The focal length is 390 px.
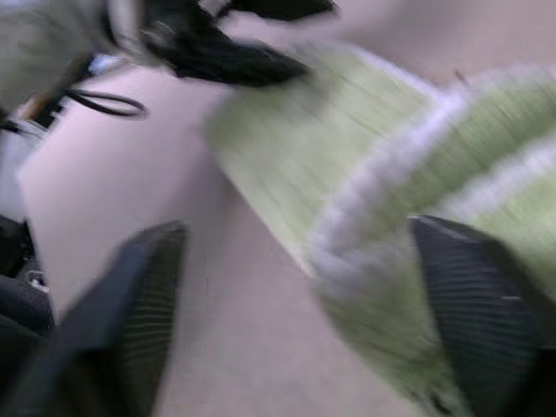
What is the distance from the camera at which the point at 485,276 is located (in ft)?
0.23

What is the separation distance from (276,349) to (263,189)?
0.08 meters

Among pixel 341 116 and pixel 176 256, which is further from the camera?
pixel 341 116

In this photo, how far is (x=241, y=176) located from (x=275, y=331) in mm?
92

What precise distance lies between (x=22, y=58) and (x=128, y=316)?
23.2cm

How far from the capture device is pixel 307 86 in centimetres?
22.7

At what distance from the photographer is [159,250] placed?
78mm

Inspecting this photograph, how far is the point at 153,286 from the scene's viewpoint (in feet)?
0.24

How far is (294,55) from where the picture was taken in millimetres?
246

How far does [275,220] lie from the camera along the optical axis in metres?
0.20

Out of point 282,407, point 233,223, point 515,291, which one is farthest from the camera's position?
point 233,223

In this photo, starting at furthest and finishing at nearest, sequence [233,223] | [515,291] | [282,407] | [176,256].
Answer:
[233,223] > [282,407] > [176,256] > [515,291]

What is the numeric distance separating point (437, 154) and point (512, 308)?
73 millimetres

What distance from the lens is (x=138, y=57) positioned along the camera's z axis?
22.3 centimetres

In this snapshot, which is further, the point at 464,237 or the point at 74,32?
the point at 74,32

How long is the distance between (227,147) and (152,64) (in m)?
0.07

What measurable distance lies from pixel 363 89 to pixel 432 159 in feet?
0.29

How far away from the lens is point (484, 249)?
7.5 cm

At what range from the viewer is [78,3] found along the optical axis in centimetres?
22.5

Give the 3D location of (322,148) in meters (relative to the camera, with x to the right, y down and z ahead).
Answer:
(0.023, -0.032, 0.203)

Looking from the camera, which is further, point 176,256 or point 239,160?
point 239,160

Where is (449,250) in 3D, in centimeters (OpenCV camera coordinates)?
(3.7, 0.9, 8.4)

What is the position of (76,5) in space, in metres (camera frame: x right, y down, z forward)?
(-0.121, -0.122, 0.225)
